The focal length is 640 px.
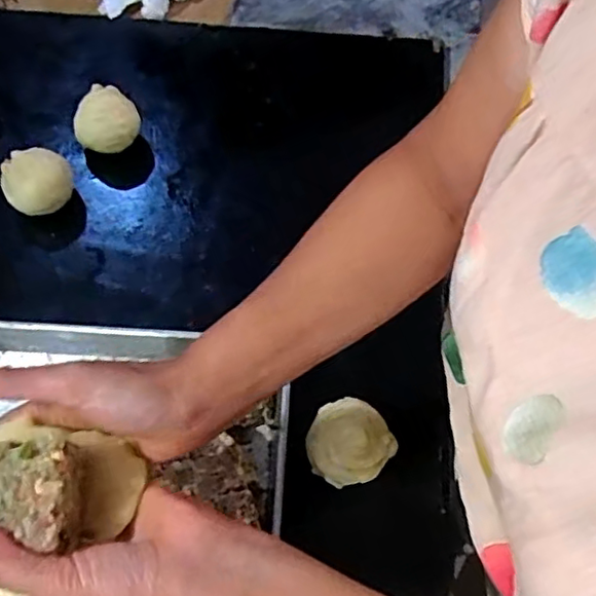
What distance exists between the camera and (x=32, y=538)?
0.307 m

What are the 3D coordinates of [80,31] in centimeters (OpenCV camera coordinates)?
(-30.8, -37.8, 90.3)

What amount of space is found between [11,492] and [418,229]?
26.2cm

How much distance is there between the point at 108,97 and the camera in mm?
747

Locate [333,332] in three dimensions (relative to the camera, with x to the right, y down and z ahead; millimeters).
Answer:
(21, 20, 379)

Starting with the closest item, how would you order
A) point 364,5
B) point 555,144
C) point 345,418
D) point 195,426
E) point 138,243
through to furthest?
point 555,144 → point 195,426 → point 345,418 → point 138,243 → point 364,5

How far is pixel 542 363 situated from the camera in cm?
27.7

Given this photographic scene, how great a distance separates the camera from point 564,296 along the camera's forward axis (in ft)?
0.871

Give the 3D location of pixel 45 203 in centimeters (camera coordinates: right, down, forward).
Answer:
(-28.5, -10.6, 71.9)

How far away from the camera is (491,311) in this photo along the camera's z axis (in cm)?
29.8

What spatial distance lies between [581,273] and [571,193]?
3.3cm

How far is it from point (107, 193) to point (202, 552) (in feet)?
1.797

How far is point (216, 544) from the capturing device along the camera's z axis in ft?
1.008

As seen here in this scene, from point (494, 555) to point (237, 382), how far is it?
192 mm

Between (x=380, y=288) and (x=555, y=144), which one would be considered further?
(x=380, y=288)

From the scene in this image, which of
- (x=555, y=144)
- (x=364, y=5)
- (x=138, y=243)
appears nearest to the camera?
(x=555, y=144)

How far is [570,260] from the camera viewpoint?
0.260 metres

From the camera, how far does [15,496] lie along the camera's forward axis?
31.6 centimetres

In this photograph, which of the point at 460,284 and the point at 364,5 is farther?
the point at 364,5

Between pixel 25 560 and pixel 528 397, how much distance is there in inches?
9.53

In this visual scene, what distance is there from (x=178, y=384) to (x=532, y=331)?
0.180 metres

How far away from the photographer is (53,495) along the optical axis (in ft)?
1.026

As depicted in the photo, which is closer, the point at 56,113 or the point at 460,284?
the point at 460,284
